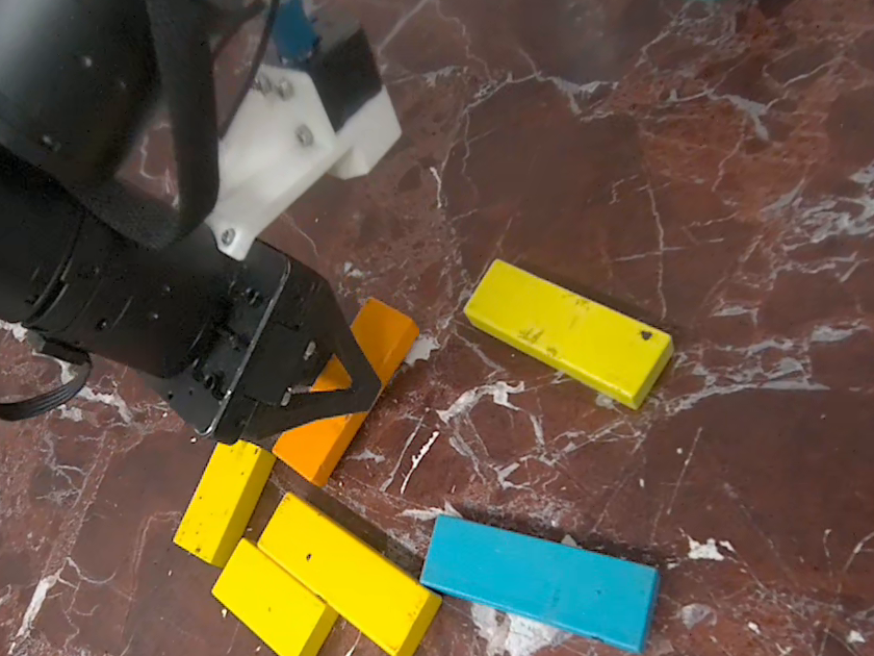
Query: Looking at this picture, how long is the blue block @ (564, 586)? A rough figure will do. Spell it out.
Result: eighty-nine millimetres
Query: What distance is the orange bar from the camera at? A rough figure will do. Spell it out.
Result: three hundred forty-seven millimetres
